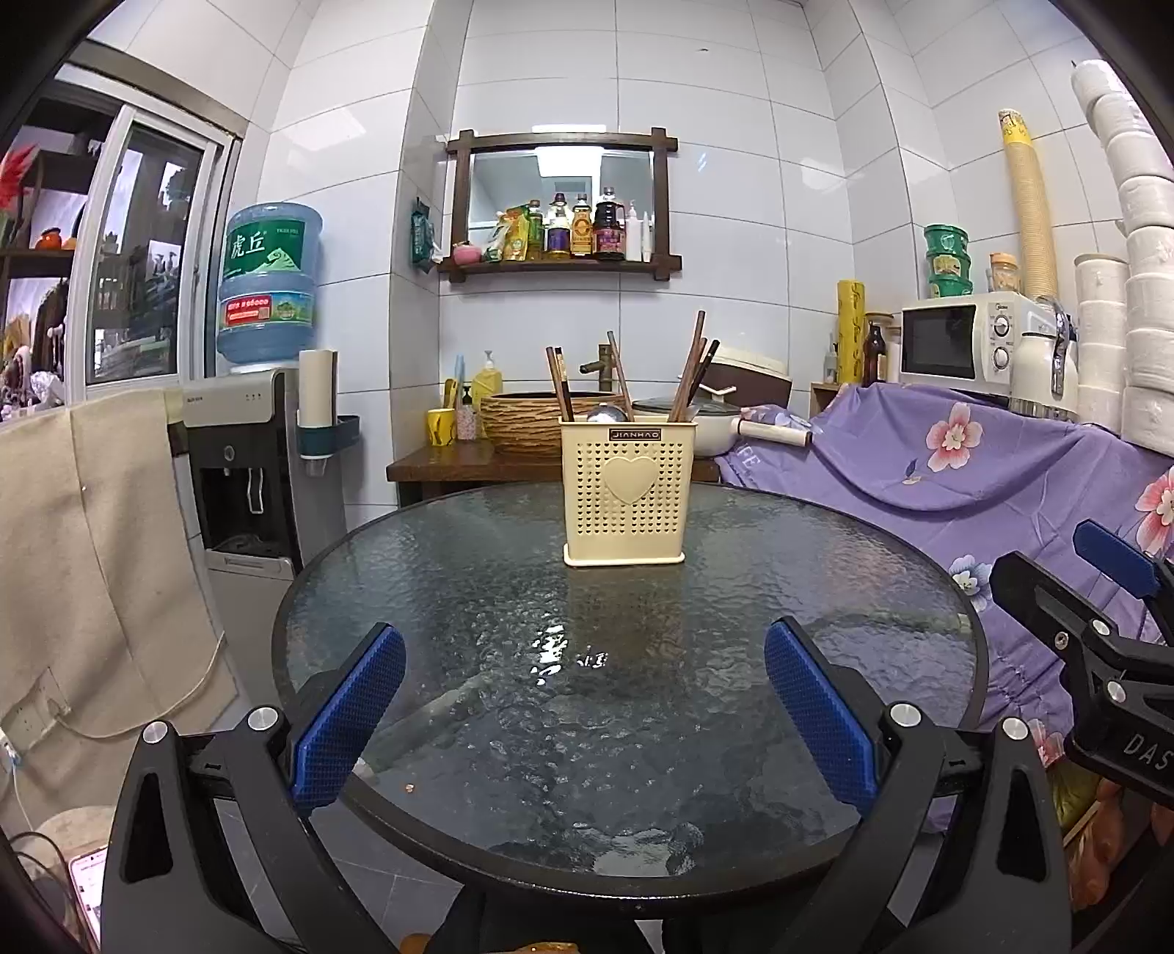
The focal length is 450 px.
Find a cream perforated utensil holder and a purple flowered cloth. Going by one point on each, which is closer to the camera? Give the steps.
Cream perforated utensil holder: pixel (625, 475), depth ≈ 45.7 cm
Purple flowered cloth: pixel (972, 481), depth ≈ 64.2 cm
Compare the depths: 45.7 < 64.2
Closer: cream perforated utensil holder
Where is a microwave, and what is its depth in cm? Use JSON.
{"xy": [955, 343], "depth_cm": 79.2}
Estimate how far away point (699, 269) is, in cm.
132.6
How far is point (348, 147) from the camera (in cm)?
82.8
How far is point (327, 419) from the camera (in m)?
0.840
